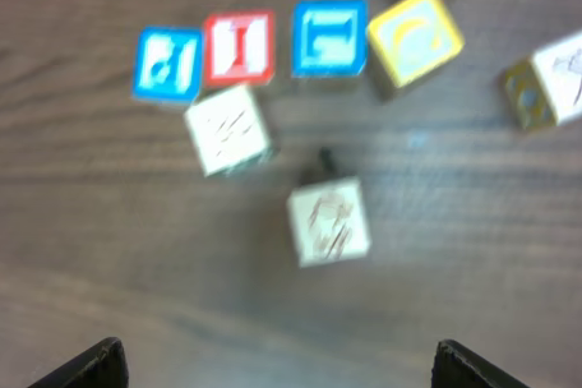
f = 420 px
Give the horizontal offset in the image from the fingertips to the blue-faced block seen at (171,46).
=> Best guess: 4.7 centimeters to the left.
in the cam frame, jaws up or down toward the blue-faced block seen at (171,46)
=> The gripper should go up.
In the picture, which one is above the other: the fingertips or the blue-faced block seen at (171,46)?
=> In the picture, the blue-faced block seen at (171,46) is above the fingertips.
